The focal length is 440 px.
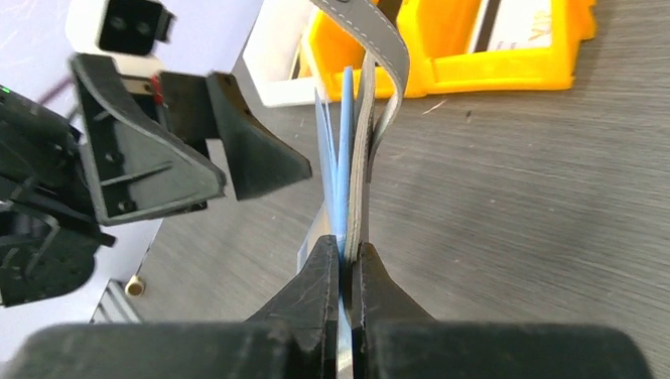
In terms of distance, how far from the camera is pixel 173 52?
0.72m

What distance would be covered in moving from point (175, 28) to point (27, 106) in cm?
44.5

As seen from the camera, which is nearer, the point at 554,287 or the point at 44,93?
the point at 554,287

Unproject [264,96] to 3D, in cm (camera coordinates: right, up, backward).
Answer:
(-8.5, 11.4, -54.0)

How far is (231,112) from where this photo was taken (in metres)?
0.32

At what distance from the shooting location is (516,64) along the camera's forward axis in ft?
0.99

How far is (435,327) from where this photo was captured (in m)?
0.03

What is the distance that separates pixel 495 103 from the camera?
0.35 m

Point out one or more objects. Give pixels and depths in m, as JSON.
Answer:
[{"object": "card holder", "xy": [364, 159], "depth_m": 0.130}]

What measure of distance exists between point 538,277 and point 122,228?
650 millimetres

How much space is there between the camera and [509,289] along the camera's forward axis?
292mm

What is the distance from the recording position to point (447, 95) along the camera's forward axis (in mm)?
391

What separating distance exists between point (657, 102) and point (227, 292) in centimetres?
45.1

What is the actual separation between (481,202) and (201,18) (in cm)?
59.6

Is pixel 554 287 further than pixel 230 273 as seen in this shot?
No

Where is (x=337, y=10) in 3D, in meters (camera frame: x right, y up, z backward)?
(0.001, 0.047, -0.116)

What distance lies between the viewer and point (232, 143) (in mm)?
321

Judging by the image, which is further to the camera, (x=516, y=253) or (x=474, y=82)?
(x=474, y=82)
